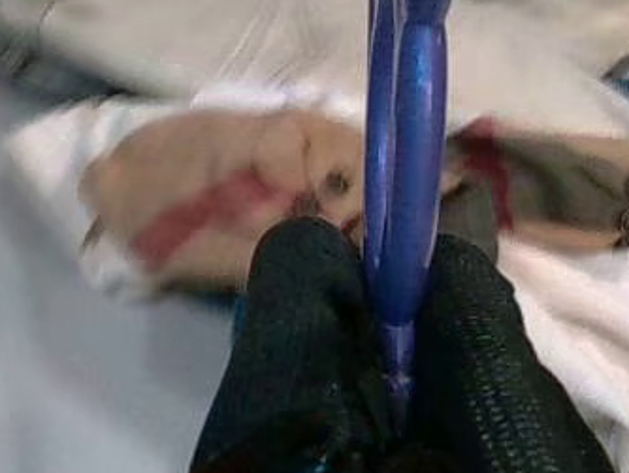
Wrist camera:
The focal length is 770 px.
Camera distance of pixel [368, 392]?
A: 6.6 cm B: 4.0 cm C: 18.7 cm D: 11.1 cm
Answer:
A
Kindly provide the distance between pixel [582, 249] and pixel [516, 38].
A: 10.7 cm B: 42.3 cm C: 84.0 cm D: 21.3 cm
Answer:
D
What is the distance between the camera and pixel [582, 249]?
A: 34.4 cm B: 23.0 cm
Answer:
A
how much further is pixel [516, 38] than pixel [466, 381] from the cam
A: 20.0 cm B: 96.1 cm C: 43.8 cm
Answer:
C
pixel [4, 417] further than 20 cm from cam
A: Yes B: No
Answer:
A
